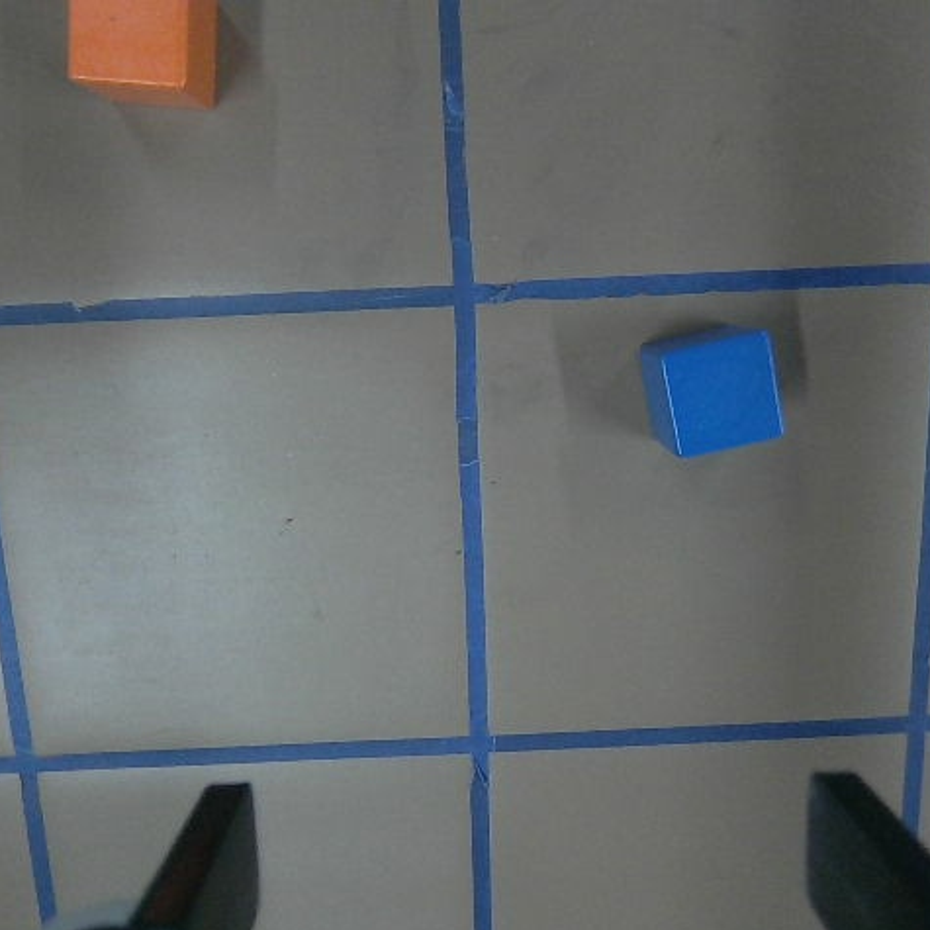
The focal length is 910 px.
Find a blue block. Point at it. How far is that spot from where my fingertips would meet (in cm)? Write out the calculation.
Where the fingertips would meet: pixel (525, 797), depth ≈ 16.0 cm
Blue block: pixel (713, 396), depth ≈ 40.7 cm
Ahead = object depth − fingertip depth = 40.7 − 16.0 = 24.7 cm
Right of the fingertips ≈ 10.2 cm
Down from the fingertips ≈ -9.1 cm
Distance = √(ahead² + right² + down²) = √(24.7² + 10.2² + (-9.1)²) = 28.2 cm
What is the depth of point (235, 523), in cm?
46.8
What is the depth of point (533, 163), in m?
0.43
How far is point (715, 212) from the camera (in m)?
0.44
